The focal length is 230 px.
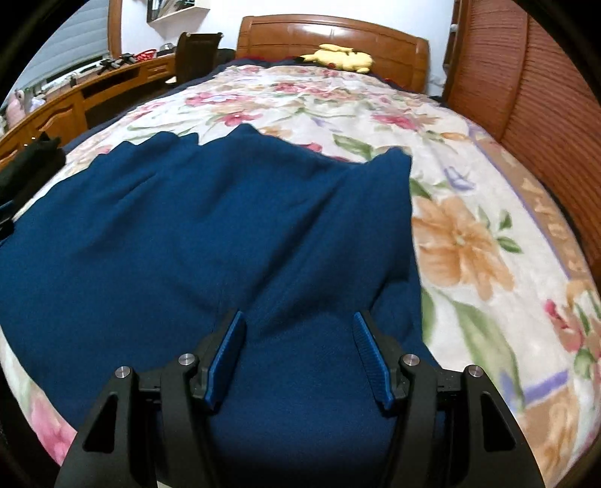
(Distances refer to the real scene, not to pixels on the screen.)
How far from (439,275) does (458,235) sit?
6.5 centimetres

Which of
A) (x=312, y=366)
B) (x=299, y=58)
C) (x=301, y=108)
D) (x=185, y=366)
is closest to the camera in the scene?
(x=185, y=366)

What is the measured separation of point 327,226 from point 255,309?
6.7 cm

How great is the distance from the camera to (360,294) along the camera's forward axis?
0.128m

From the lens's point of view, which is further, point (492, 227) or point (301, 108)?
point (301, 108)

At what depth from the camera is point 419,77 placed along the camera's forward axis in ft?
3.798

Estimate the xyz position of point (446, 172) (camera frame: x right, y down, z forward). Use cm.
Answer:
(20.5, -11.1, 27.6)

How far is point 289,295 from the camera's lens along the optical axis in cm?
12.2

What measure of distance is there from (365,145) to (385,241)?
22.7 centimetres

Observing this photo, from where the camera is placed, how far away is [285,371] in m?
0.094

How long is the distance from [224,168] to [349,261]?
12.8 cm

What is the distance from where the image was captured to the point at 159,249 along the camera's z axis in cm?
14.5

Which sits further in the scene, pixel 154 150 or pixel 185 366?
pixel 154 150

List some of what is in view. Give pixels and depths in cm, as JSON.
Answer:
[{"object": "garment", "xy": [210, 233], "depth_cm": 15.5}]

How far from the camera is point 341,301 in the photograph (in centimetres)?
12.5

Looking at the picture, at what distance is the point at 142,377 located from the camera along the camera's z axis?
6.4 cm

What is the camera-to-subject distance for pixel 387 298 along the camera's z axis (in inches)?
5.13

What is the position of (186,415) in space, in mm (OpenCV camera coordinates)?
(-30, 43, 47)
